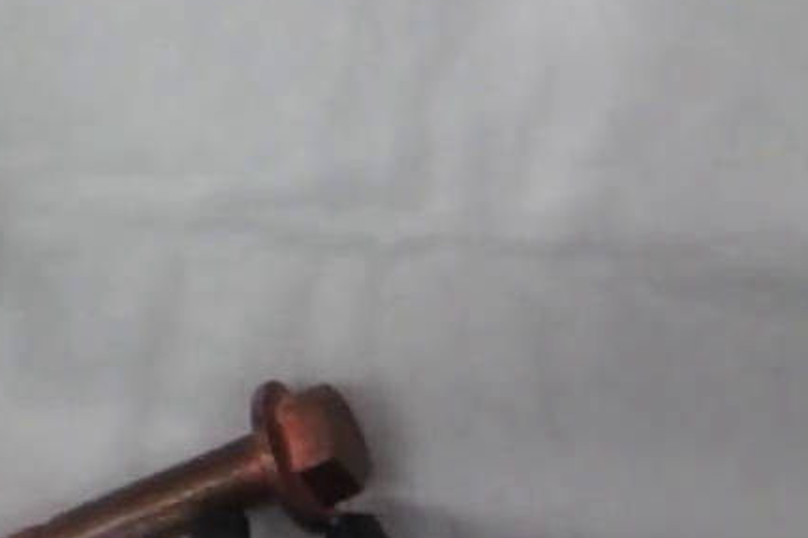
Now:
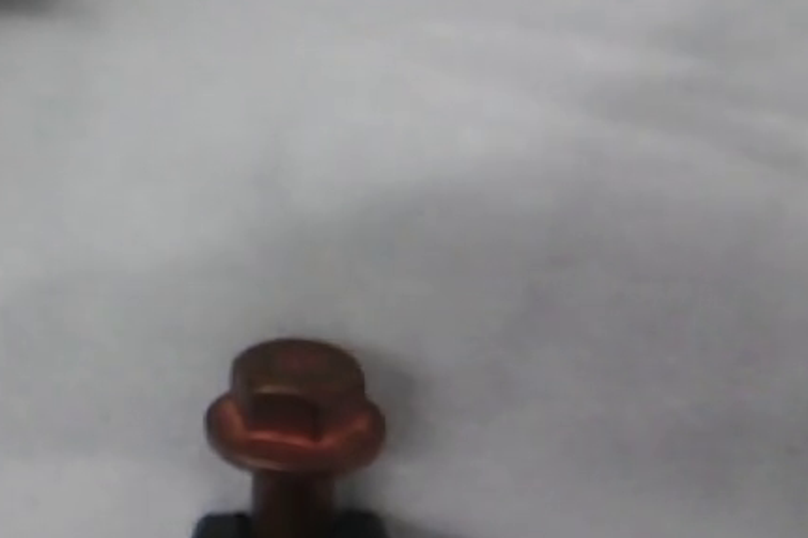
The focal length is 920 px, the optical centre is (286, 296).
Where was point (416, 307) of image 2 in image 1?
[64, 426]
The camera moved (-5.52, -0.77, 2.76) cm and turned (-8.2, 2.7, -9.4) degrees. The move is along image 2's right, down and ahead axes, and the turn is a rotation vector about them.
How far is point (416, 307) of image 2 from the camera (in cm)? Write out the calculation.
Same point in image 1: (64, 426)
Lens distortion: small
Without the rotation = (64, 426) rotated by (8.2, -2.7, 9.4) degrees = (12, 253)
Shift in x = 12 - 416 = -404 px
Pixels from centre = 12 - 286 = -274 px
Depth = (focal length × move right - pixels from centre × move ahead) / shift = (920 × (-5.52) - (-274) × 2.76) / (-404) = (-5078.4 - (-756.24)) / (-404) = -4322.16 / (-404) = 10.7 cm
